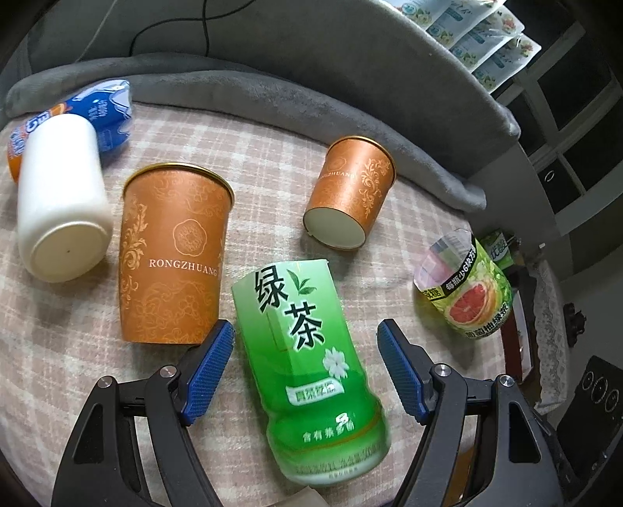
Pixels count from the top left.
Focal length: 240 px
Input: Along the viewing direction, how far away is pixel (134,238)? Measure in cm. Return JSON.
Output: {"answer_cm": 9.0}
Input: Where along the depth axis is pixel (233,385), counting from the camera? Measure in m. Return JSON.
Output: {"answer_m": 0.131}
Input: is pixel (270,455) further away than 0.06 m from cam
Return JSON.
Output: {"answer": true}
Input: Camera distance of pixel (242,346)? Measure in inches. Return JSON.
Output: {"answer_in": 5.7}
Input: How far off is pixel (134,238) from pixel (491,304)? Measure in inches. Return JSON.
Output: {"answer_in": 10.8}
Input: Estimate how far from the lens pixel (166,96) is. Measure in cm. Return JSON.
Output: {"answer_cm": 18.4}
